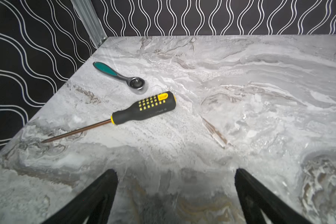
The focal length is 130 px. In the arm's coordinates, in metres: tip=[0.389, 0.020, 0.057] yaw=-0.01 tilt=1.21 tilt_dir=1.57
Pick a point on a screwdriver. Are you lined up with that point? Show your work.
Screwdriver: pixel (143, 109)
Spot straight below the gripper: (178, 191)
Error right in the image ≈ -0.048 m
Error up in the image ≈ 0.092 m
Image right, in the arm's axes = (cos(yaw), sin(yaw)) = (cos(-0.01), sin(-0.01)) = (1.000, -0.010)
Image up, in the arm's axes = (-sin(yaw), cos(yaw)) = (0.010, 1.000)
Move = error right × image right + error up × image up = -0.048 × (1.000, -0.010) + 0.092 × (0.010, 1.000) = (-0.047, 0.092) m
New position = tip + move = (0.389, 0.020) + (-0.047, 0.092) = (0.342, 0.112) m
Distance to move = √((-0.047)² + 0.092²) = 0.103 m
Lined up (within 0.02 m)? 0.103 ≥ 0.02, so no
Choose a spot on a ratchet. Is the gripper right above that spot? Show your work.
Ratchet: pixel (120, 77)
Spot straight below the gripper: (178, 191)
Error right in the image ≈ -0.114 m
Error up in the image ≈ 0.182 m
Image right, in the arm's axes = (cos(yaw), sin(yaw)) = (cos(-0.01), sin(-0.01)) = (1.000, -0.010)
Image up, in the arm's axes = (-sin(yaw), cos(yaw)) = (0.010, 1.000)
Move = error right × image right + error up × image up = -0.114 × (1.000, -0.010) + 0.182 × (0.010, 1.000) = (-0.112, 0.183) m
New position = tip + move = (0.389, 0.020) + (-0.112, 0.183) = (0.277, 0.203) m
Distance to move = √((-0.112)² + 0.183²) = 0.215 m
Lined up (within 0.02 m)? 0.215 ≥ 0.02, so no
